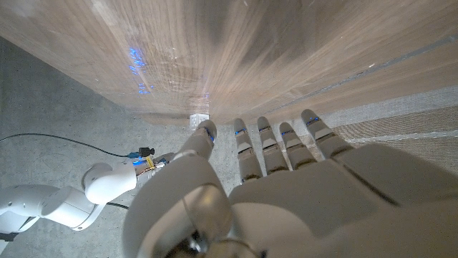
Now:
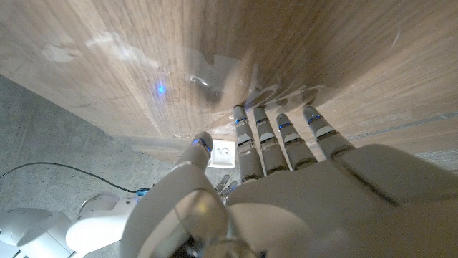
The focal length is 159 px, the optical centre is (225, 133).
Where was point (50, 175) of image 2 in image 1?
[40, 146]
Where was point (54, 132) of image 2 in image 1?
[33, 101]
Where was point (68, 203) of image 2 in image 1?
[66, 172]
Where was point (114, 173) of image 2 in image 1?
[108, 140]
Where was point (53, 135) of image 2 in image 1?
[32, 104]
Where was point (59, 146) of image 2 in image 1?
[42, 116]
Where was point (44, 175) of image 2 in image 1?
[33, 147]
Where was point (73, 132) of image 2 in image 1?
[54, 100]
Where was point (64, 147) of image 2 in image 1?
[48, 117]
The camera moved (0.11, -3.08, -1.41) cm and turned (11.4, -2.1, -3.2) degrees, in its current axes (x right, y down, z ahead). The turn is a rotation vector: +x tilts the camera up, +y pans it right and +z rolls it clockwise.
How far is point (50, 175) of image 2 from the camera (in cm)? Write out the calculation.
Same point in image 1: (40, 146)
Lens distortion: small
Without the rotation = (40, 146) rotated by (-11.4, 2.1, 3.2) degrees = (47, 167)
Shift in y = 167 - 175 = -8 px, too small to triangulate
Depth ≈ 83.4 cm
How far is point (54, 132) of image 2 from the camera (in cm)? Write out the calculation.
Same point in image 1: (33, 101)
Lens distortion: small
Without the rotation = (33, 101) rotated by (-11.4, 2.1, 3.2) degrees = (52, 124)
Shift in y = 124 - 132 = -8 px, too small to triangulate
Depth ≈ 89.7 cm
